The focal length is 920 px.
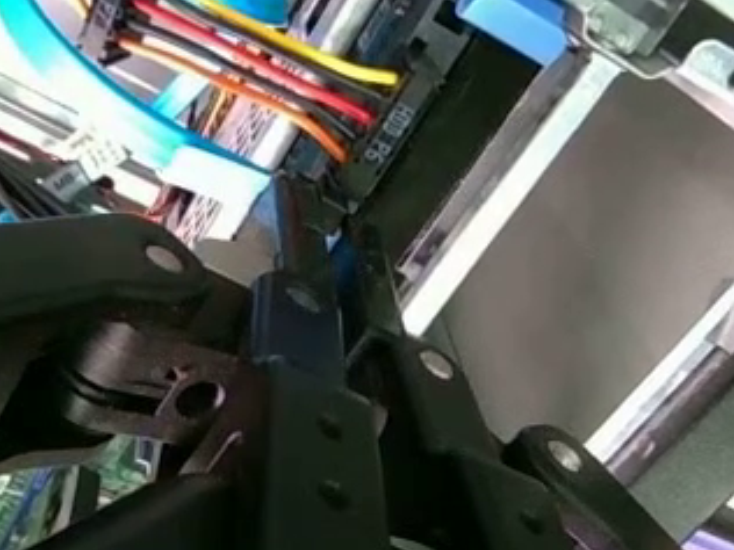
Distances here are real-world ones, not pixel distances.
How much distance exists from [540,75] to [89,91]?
2.93 inches

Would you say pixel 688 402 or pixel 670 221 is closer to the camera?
pixel 688 402

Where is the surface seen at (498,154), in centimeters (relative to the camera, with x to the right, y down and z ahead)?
(2.2, -2.1, 16.3)

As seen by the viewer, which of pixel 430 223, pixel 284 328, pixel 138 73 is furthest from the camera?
pixel 138 73

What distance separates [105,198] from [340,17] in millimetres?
134

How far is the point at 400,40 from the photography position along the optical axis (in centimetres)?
15.2

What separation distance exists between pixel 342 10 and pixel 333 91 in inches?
0.63

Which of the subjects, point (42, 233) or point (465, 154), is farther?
point (465, 154)

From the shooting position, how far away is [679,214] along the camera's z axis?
218mm

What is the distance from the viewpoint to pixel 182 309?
0.355 feet

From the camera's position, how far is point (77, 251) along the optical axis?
0.331ft

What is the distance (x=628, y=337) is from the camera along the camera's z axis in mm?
216

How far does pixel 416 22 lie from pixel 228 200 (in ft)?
0.145

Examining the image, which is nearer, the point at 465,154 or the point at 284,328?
the point at 284,328

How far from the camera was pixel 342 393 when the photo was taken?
99mm

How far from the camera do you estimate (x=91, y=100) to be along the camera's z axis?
0.496 feet

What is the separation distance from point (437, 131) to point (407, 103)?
0.56 inches

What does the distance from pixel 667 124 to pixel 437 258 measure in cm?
9.8

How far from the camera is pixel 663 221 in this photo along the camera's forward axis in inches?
8.80

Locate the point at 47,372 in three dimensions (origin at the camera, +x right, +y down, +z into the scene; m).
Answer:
(-0.037, 0.011, 0.104)

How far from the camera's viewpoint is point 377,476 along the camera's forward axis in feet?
0.292

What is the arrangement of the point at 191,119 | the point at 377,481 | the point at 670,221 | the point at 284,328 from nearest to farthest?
1. the point at 377,481
2. the point at 284,328
3. the point at 670,221
4. the point at 191,119

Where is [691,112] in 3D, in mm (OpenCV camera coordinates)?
(76, -38, 231)
